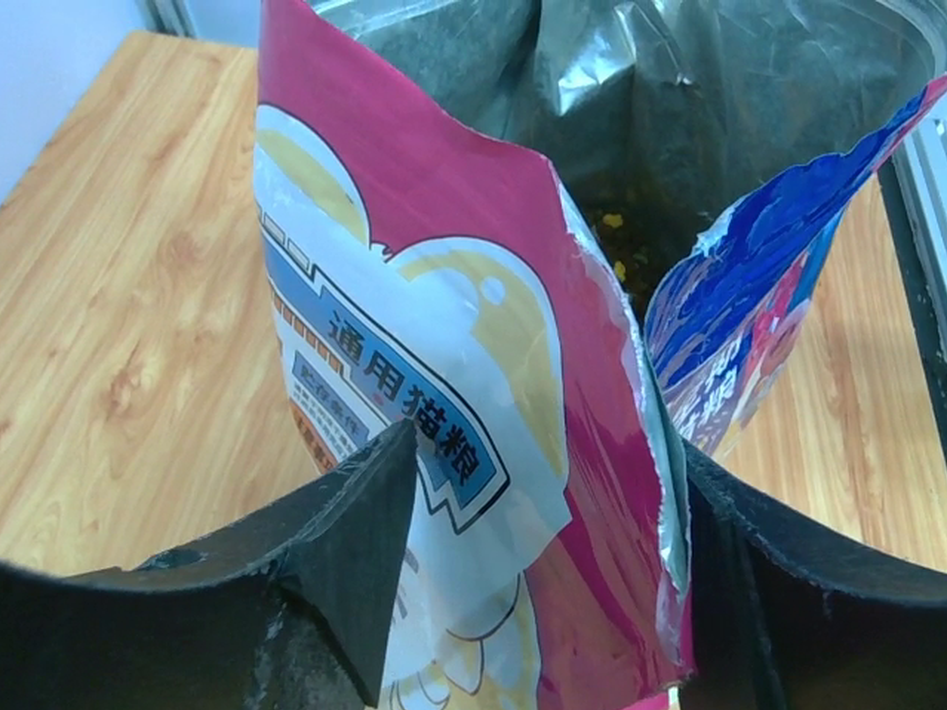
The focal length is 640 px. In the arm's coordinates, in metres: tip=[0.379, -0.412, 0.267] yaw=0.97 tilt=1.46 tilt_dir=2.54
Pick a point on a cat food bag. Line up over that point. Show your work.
Cat food bag: at (523, 251)
Spot straight below the gripper: (531, 436)
Offset right in the picture ≈ -0.003 m
Offset up in the picture ≈ 0.005 m
Picture right, in the arm's axes = (cos(yaw), sin(yaw)) = (cos(0.97), sin(0.97)) = (0.565, 0.825)
Picture up, in the arm's axes = (-sin(yaw), cos(yaw)) = (-0.825, 0.565)
Move = offset right · picture right + offset up · picture up = -0.003 · (0.565, 0.825) + 0.005 · (-0.825, 0.565) = (-0.006, 0.000) m
Goal = tip + move = (0.379, -0.412) + (-0.006, 0.000) = (0.373, -0.412) m
Distance to move = √((-0.006)² + 0.000²) = 0.006 m
Lined up before moving (within 0.02 m)? 0.006 < 0.02, so yes
